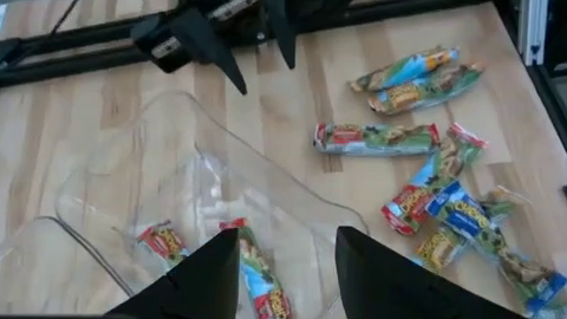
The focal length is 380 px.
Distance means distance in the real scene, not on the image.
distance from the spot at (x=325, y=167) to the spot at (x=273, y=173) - 6.0 centimeters
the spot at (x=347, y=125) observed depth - 44.4 centimeters
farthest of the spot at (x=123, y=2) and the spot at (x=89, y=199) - the spot at (x=123, y=2)
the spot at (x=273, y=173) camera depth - 44.4 centimeters
